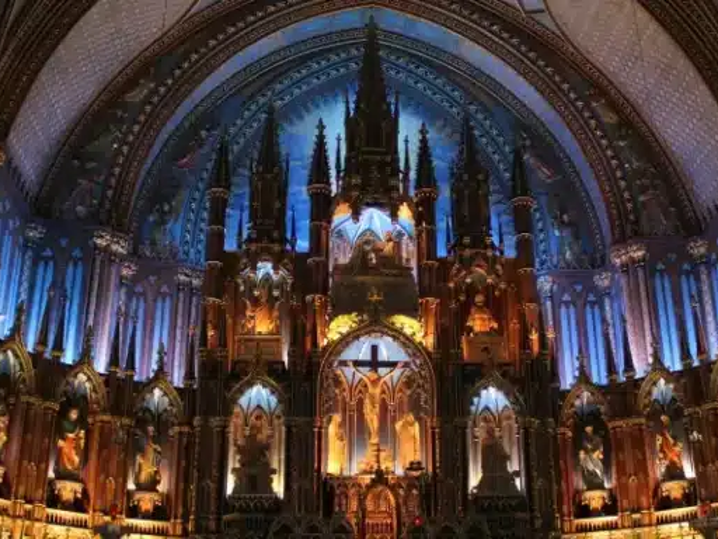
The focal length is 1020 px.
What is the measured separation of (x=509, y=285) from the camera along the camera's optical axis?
29704mm

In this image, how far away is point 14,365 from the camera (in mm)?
25041

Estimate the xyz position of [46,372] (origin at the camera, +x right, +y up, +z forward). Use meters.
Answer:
(-7.77, -2.57, 25.79)

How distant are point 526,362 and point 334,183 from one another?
954cm

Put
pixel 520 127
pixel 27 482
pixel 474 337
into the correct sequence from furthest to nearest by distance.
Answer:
1. pixel 520 127
2. pixel 474 337
3. pixel 27 482

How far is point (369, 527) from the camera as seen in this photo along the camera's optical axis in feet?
86.1

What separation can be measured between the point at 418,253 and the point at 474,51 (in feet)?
27.2

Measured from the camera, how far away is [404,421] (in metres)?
27.8

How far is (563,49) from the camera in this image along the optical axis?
32.3 meters

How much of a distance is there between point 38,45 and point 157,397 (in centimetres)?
961

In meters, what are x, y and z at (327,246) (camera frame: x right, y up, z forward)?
(-0.91, 0.67, 29.53)

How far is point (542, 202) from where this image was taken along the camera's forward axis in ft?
109

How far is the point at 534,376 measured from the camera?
2769cm

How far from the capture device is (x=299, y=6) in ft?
109

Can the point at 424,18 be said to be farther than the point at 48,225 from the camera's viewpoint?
Yes

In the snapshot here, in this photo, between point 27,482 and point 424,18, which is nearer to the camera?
point 27,482

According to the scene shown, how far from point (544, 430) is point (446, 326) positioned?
3863 mm

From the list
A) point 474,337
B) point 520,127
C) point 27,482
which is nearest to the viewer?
point 27,482

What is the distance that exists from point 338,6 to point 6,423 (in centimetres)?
1711

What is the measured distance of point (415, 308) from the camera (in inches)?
1156

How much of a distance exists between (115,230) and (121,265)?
1054 millimetres

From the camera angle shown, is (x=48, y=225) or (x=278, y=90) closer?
(x=48, y=225)

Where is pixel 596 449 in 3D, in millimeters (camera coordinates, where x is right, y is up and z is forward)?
(6427, -4873, 27498)
